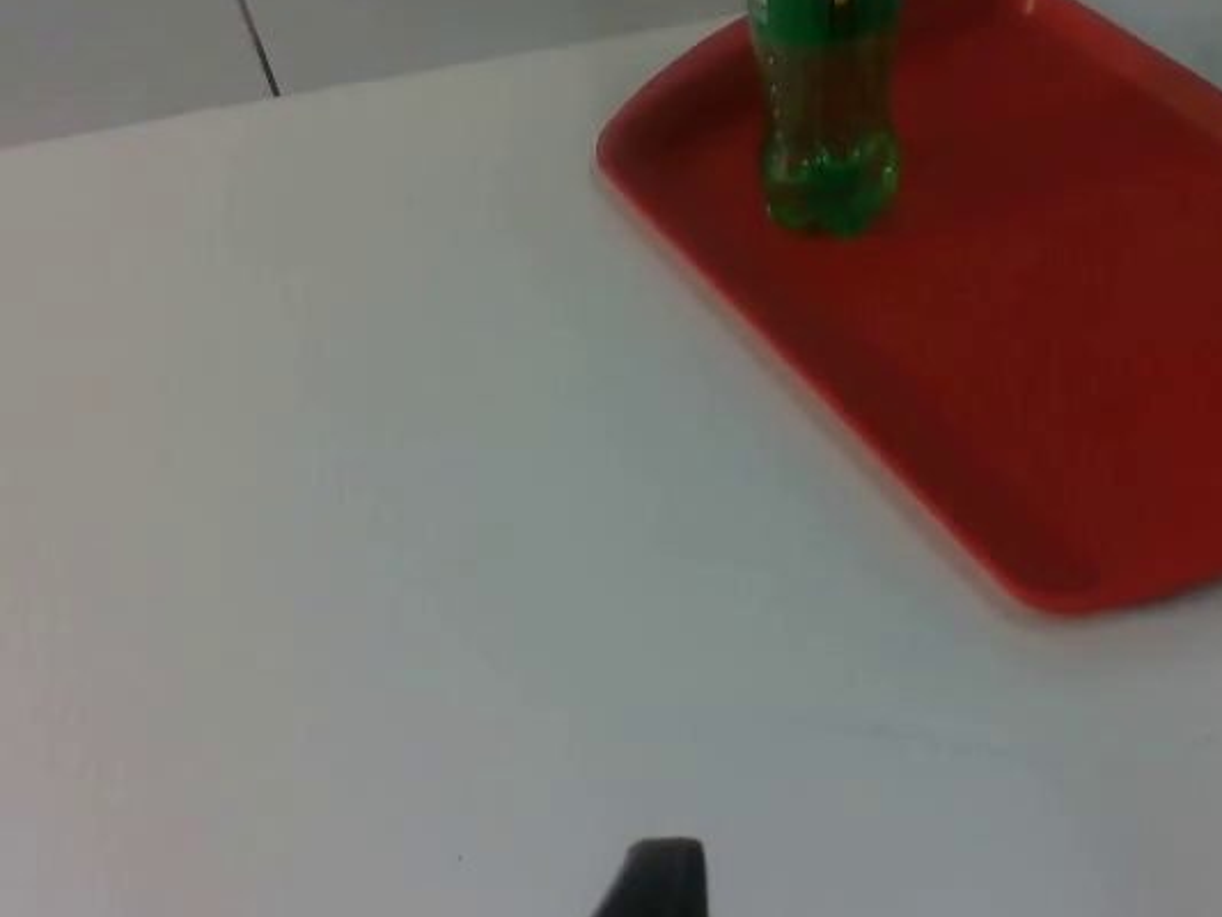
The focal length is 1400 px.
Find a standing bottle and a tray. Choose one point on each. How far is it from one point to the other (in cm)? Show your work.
Standing bottle: at (826, 111), depth ≈ 56.8 cm
Tray: at (1147, 386), depth ≈ 54.8 cm
Offset in the image plane ≈ 16.7 cm
Depth offset = 56.8 − 54.8 = 2.0 cm
Straight-line distance = √(offset in the image plane² + depth offset²) = √(16.7² + 2.0²) = 16.8 cm
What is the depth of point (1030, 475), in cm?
52.2
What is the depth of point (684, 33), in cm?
73.3
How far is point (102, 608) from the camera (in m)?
0.51
